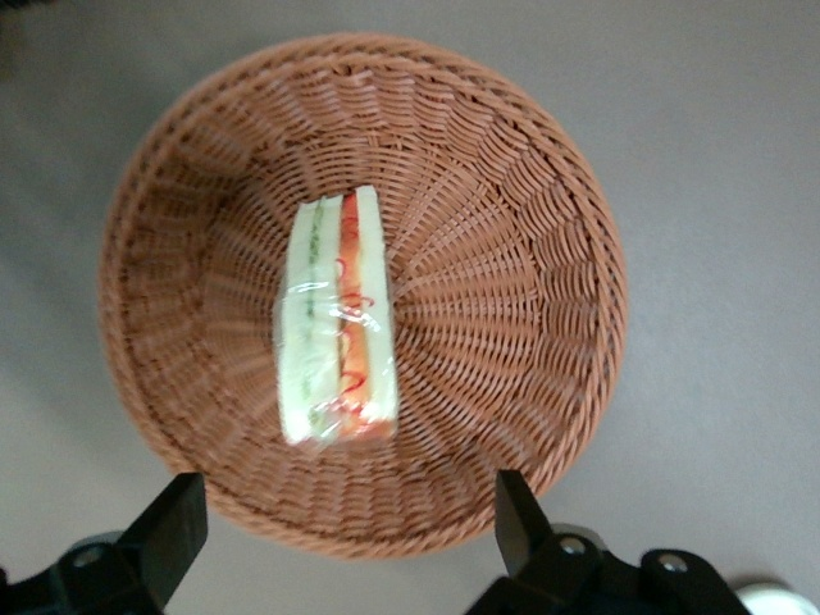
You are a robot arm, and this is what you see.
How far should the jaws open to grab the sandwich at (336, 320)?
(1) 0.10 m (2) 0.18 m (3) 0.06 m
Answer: (3) 0.06 m
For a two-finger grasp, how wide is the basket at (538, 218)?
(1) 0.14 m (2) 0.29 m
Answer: (2) 0.29 m
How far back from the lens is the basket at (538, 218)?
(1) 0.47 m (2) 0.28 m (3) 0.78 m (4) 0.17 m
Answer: (2) 0.28 m
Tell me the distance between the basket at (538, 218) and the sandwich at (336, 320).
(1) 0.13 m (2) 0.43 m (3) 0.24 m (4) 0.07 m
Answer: (1) 0.13 m
